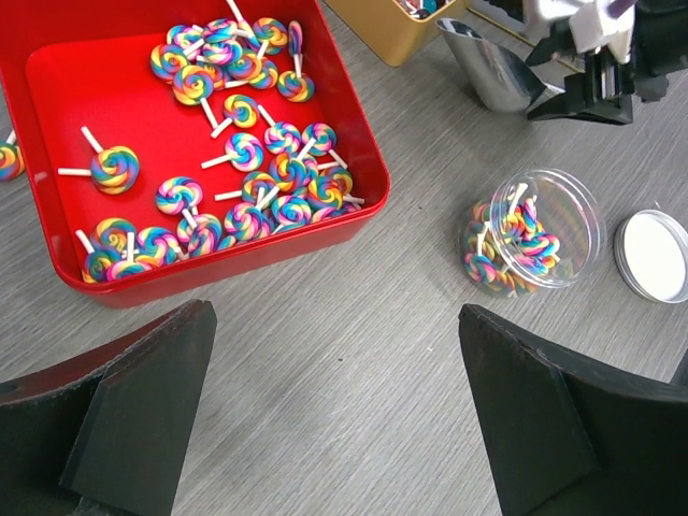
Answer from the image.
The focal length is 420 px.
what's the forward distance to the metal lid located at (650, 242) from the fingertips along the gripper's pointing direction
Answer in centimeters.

It's 17cm.

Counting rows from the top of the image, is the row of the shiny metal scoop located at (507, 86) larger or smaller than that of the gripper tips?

The row number is smaller for the shiny metal scoop located at (507, 86).

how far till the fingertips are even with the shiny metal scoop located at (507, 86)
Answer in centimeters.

23cm.

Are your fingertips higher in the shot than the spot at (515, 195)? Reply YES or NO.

NO.

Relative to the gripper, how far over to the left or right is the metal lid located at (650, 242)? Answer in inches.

11in to the right, more or less.

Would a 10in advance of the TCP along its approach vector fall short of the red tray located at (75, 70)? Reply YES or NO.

NO

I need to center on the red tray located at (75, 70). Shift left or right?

Confirmed: left.

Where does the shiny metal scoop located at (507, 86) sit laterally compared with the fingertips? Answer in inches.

Close to 5in to the right.

